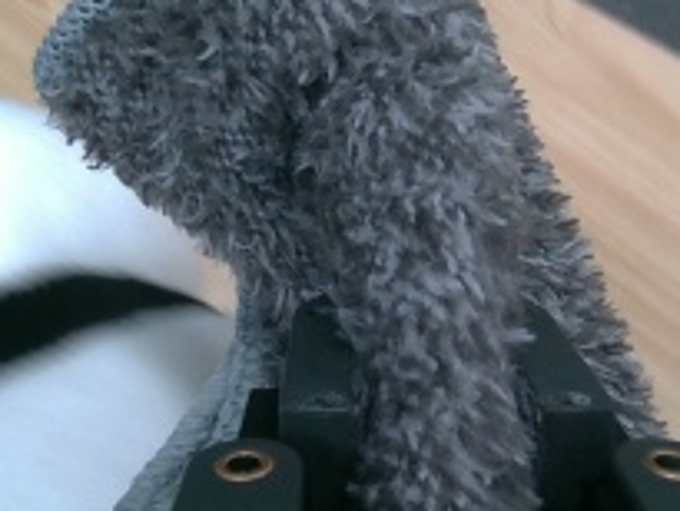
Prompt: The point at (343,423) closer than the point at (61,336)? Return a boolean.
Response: True

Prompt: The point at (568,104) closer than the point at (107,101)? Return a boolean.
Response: False

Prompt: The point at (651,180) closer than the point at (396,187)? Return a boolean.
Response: False

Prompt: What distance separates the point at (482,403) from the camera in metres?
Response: Maybe 0.076 m.

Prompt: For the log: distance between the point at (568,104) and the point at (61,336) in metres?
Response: My estimate is 0.257 m.

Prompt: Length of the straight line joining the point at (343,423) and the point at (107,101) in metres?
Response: That's roughly 0.060 m.

